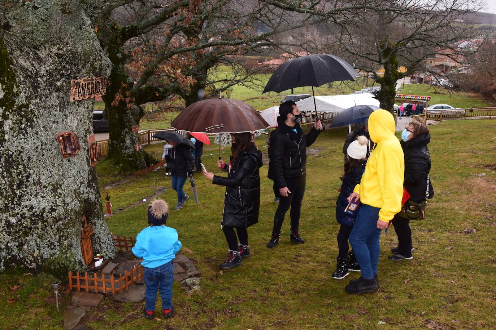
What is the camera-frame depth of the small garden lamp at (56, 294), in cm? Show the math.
Edges: (57, 282), (57, 311)
Actual size across the view ≈ 32.6 cm
Apparent size = 311 - 282 = 29 px
Focal length ≈ 380 px
Distance = focal length × actual size / apparent size = 380 × 32.6 / 29 = 427.2 cm
